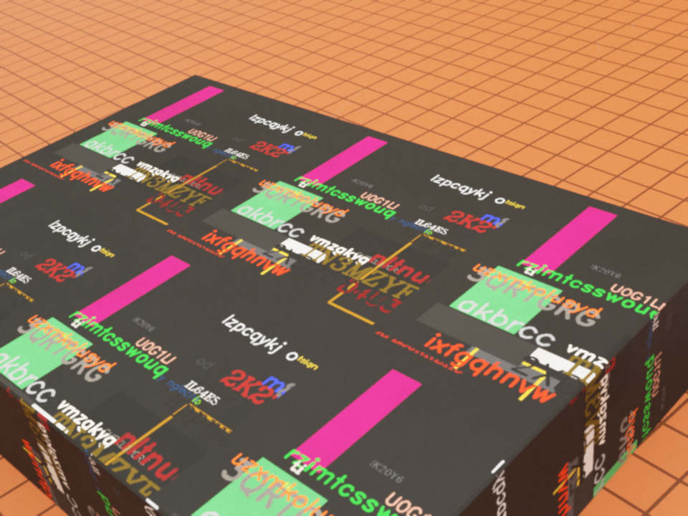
Say the depth of the point at 370,471. Roughly is fine. Reply in plain English. Roughly 24 centimetres from the viewpoint.
Check which of the point at 227,471 and the point at 478,157 is farther from the camera. Reply in plain English. The point at 478,157, it's more distant.
From where this photo was taken, how far away is the point at 441,313? Roughly is fine. Reply in plain English. It's about 29 centimetres away.
